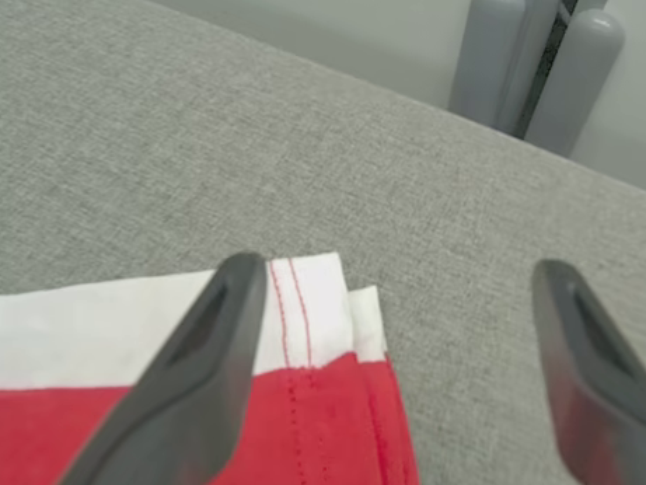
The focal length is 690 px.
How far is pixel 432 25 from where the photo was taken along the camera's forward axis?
51.2cm

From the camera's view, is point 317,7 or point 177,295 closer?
point 177,295

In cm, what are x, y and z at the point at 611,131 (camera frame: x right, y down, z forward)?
(22.4, -8.7, 51.3)

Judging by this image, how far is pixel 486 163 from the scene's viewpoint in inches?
9.03

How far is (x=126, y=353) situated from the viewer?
172 mm

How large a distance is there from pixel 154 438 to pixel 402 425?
9.7 centimetres

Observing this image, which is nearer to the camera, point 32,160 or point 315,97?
point 32,160

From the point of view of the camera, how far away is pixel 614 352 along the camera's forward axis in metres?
0.082

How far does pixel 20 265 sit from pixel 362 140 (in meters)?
0.109

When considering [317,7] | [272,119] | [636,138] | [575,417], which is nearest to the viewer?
[575,417]

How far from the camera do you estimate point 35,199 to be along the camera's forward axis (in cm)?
20.5

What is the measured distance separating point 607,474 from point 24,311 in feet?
0.489

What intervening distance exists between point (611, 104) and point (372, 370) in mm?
406

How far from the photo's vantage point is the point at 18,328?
0.175m

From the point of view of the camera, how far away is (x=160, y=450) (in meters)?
0.074

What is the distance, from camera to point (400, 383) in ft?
0.568

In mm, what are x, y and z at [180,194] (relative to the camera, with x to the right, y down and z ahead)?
(-41, -14, 209)

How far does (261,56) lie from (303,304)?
121 millimetres

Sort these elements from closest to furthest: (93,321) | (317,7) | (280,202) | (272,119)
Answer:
(93,321)
(280,202)
(272,119)
(317,7)

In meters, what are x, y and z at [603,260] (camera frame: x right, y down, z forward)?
(0.086, 0.005, 0.203)

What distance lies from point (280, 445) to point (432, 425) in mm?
37

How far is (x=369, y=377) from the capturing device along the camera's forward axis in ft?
0.548

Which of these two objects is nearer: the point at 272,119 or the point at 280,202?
the point at 280,202
